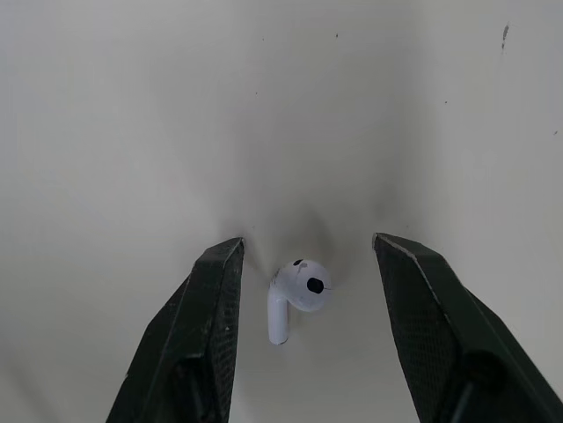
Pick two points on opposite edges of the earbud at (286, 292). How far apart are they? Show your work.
Physical size ≈ 1.4 cm
Edges: (272, 278), (304, 311)
Apparent size = √((304 − 272)² + (311 − 278)²) = 46 px
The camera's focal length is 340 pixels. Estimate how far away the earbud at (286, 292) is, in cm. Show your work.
Distance from the camera = focal length × physical size / apparent size = 340 × 1.4 / 46 = 10.3 cm
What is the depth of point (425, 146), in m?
0.100
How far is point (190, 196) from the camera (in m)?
0.099
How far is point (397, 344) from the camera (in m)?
0.089
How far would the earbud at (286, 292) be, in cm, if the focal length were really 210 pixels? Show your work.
Distance from the camera = focal length × physical size / apparent size = 210 × 1.4 / 46 = 6.4 cm
